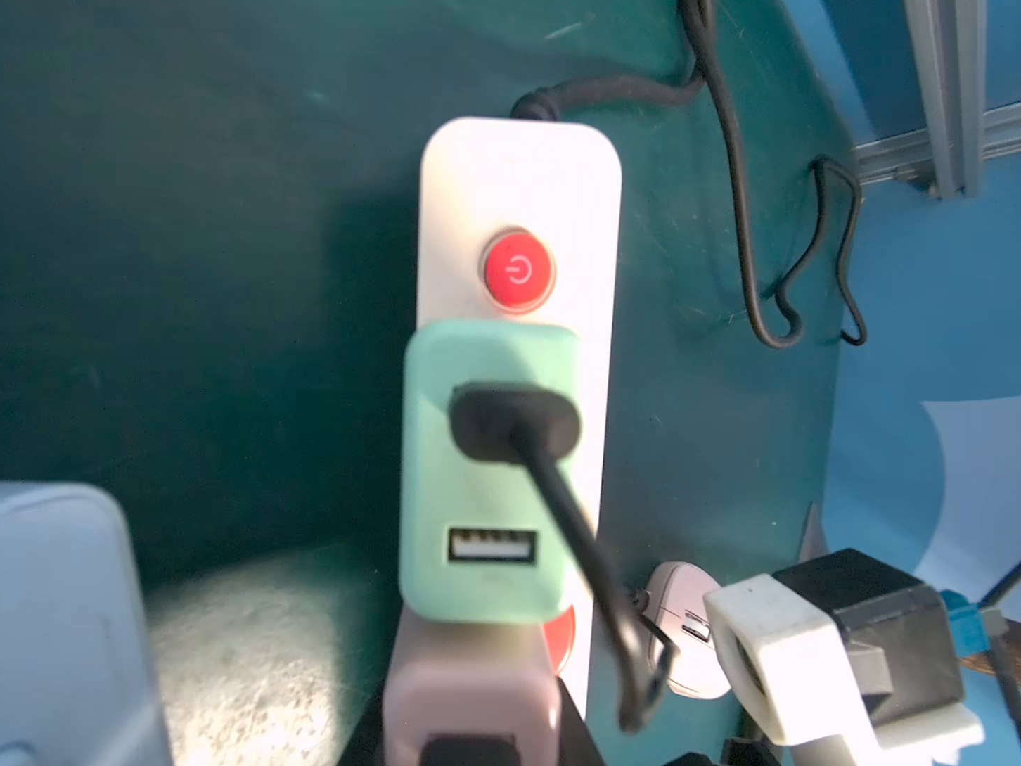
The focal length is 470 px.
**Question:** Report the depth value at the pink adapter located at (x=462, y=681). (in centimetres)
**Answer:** 7.0

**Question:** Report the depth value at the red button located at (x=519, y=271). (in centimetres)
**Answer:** 9.4

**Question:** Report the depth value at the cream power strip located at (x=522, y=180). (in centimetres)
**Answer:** 9.5

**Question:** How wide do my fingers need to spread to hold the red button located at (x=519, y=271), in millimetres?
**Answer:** 15

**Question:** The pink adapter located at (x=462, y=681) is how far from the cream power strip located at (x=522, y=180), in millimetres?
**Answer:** 85

